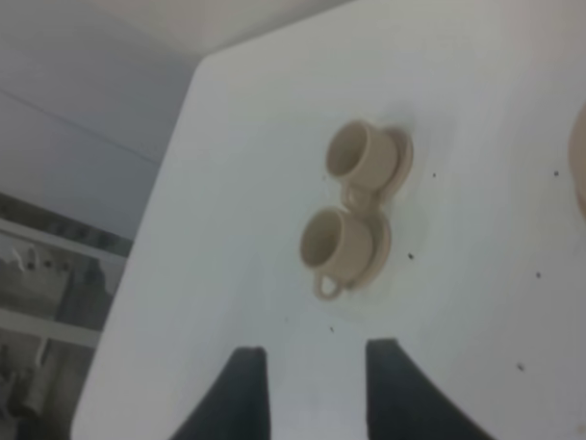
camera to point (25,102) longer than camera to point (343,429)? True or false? True.
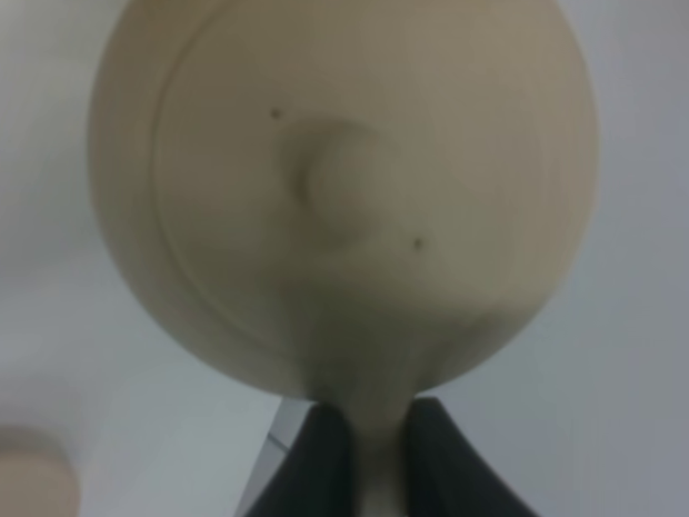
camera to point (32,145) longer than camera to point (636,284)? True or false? False.
